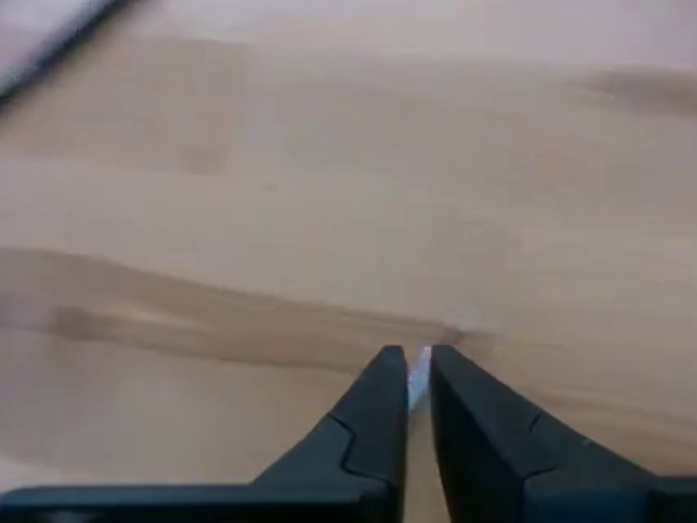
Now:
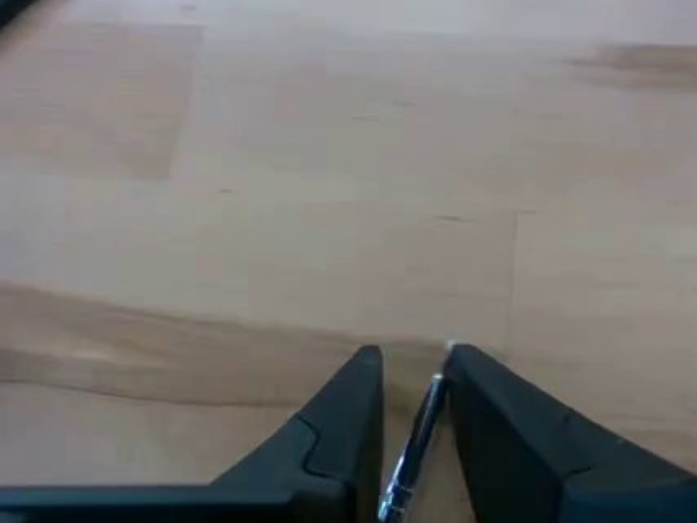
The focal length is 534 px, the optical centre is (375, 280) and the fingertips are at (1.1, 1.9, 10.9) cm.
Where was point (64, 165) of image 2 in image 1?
[133, 160]
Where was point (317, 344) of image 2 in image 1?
[342, 318]
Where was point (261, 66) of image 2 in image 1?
[301, 80]
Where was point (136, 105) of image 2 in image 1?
[194, 110]
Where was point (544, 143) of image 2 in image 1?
[543, 157]
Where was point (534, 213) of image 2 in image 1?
[535, 217]
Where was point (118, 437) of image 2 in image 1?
[183, 390]
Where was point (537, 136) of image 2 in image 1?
[538, 151]
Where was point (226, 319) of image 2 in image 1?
[268, 294]
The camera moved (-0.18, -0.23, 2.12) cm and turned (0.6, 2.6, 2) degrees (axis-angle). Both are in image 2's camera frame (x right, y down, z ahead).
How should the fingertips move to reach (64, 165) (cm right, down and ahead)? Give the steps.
Match in image 1: (133, 160)
Lens distortion: small
Without the rotation = (133, 160) rotated by (-0.6, -2.6, -2) degrees = (100, 172)
Parallax in x = 100 − 64 = 36 px
Pixels from centre = 100 − 375 = -275 px
Depth = (focal length × move right − pixels from centre × move ahead) / parallax = (534 × (-0.18) − (-275) × 2.12) / 36 = (-96.12 − (-583)) / 36 = 486.88 / 36 = 13.5 cm
Right of the camera = (x − centre x) × depth / focal length = (64 − 375) × 13.5 / 534 = -7.9 cm
Down from the camera = (y − centre y) × depth / focal length = (165 − 280) × 13.5 / 534 = -2.9 cm
Offset = (right, down, depth) − fingertips = (-7.9, -2.9, 13.5) − (1.1, 1.9, 10.9) = (-9.0, -4.8, 2.6) cm
Would closing now pinch that exact spot? no
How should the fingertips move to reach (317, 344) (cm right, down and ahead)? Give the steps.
Match in image 1: (342, 318)
Lens distortion: small
Without the rotation = (342, 318) rotated by (-0.6, -2.6, -2) degrees = (319, 325)
Parallax in y = 325 − 344 = -19 px
Pixels from centre = 325 − 280 = 45 px
Depth = (focal length × move down − pixels from centre × move ahead) / parallax = (534 × (-0.23) − 45 × 2.12) / (-19) = (-122.82 − 95.4) / (-19) = -218.22 / (-19) = 11.5 cm
Right of the camera = (x − centre x) × depth / focal length = (317 − 375) × 11.5 / 534 = -1.2 cm
Down from the camera = (y − centre y) × depth / focal length = (344 − 280) × 11.5 / 534 = 1.4 cm
Offset = (right, down, depth) − fingertips = (-1.2, 1.4, 11.5) − (1.1, 1.9, 10.9) = (-2.3, -0.5, 0.6) cm
Would closing now pinch that exact spot? maybe
